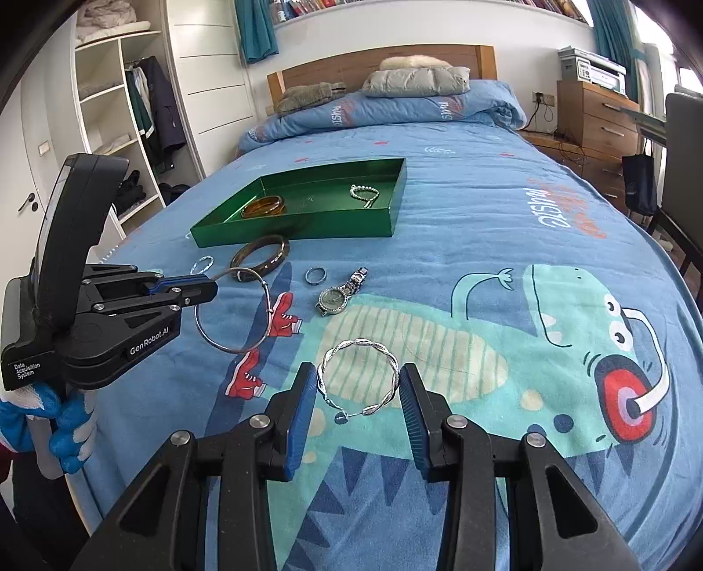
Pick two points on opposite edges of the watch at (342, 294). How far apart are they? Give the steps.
Real size ≈ 4.5 cm
Opposite edges: (318, 309), (363, 282)
Size in the image = √((363 − 318)² + (309 − 282)²) = 52 px
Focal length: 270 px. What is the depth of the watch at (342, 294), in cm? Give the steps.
Depth = focal length × real size ÷ size in the image = 270 × 4.5 ÷ 52 = 23.4 cm
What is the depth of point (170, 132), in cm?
106.2
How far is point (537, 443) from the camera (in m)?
0.060
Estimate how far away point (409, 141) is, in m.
0.731
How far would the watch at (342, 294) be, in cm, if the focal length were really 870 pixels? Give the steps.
Depth = focal length × real size ÷ size in the image = 870 × 4.5 ÷ 52 = 75.3 cm
